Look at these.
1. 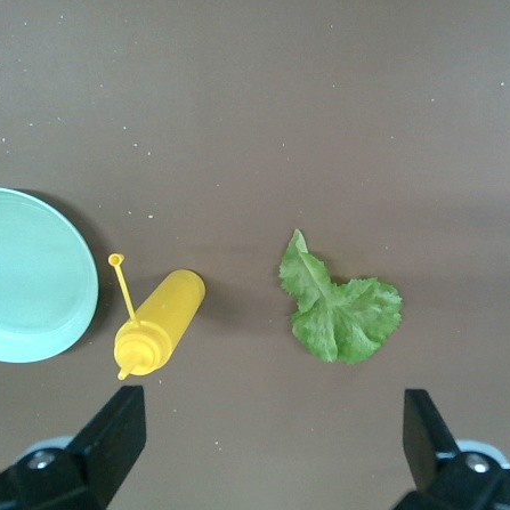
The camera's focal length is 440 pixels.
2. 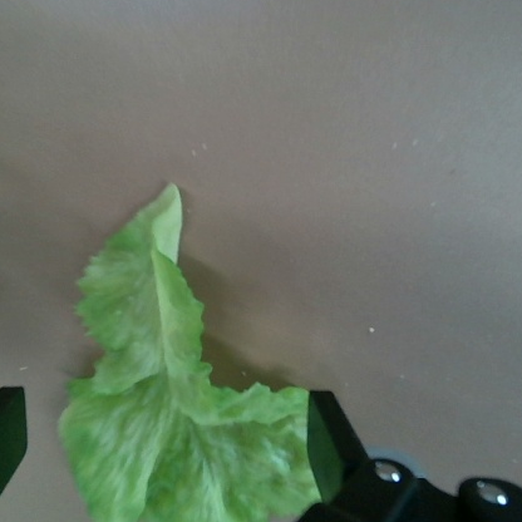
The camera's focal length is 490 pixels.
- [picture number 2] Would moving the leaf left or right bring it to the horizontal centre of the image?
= right
